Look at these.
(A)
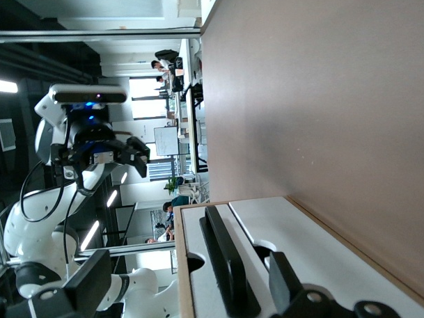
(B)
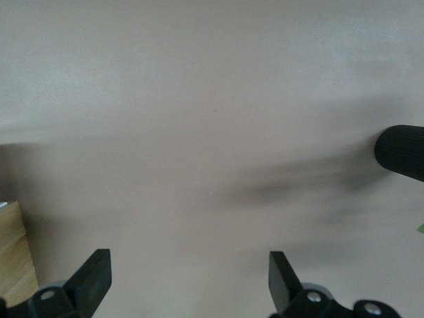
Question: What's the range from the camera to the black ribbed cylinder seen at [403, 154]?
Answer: About 18.7 inches.

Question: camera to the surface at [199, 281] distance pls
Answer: About 24.1 inches.

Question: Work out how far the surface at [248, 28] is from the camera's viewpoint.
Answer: About 20.0 inches.

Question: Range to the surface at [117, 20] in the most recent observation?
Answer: About 19.5 inches.

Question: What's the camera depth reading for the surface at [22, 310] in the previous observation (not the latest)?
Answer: About 4.0 inches.

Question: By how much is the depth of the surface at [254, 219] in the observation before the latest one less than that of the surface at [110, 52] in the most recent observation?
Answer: 4.4 inches.

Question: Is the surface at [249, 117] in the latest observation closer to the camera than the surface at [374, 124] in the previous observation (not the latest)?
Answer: No.

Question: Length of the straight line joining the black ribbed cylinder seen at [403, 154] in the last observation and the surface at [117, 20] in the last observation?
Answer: About 22.6 inches.

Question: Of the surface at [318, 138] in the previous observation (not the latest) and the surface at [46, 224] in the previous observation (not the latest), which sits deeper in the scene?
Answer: The surface at [46, 224] in the previous observation (not the latest).

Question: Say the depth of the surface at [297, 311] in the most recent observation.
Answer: About 3.9 inches.

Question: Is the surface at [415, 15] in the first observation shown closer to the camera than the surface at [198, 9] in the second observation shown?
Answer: Yes.

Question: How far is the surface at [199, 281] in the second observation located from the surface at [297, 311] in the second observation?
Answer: About 22.1 inches.

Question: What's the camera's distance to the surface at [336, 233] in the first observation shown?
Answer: About 13.8 inches.

